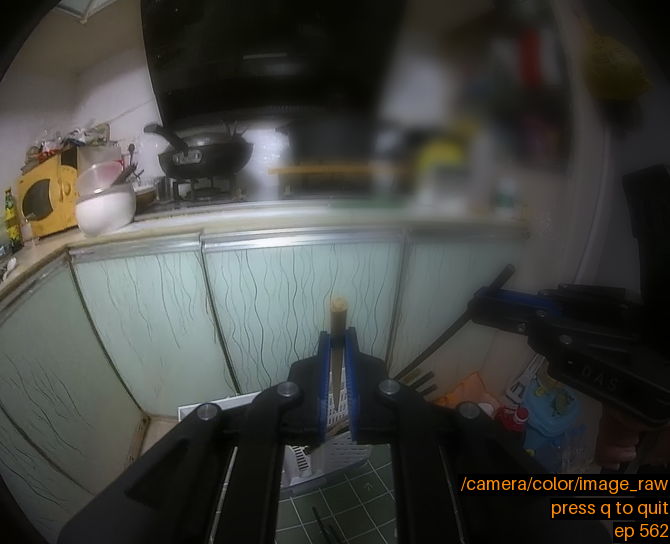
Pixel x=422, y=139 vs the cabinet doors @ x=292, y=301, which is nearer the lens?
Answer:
cabinet doors @ x=292, y=301
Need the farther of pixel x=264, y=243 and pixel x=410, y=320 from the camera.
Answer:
pixel x=410, y=320
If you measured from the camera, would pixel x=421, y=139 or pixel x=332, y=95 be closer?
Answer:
pixel x=332, y=95
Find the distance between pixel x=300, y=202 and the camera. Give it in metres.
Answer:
0.602
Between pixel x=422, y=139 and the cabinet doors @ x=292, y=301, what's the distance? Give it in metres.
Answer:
0.693
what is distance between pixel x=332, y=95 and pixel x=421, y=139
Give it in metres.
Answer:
0.361
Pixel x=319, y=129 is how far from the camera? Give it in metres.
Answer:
0.644
